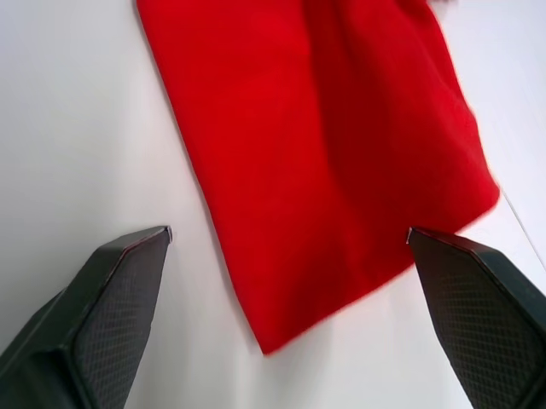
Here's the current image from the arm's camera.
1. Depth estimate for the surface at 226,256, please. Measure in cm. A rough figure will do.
11 centimeters
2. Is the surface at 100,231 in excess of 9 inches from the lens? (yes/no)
No
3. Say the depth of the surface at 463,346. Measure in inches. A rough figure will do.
3 inches
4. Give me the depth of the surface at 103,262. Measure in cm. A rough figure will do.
7 centimeters
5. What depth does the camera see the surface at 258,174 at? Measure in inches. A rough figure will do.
5 inches
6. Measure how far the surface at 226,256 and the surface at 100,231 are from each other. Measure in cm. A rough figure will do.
4 centimeters
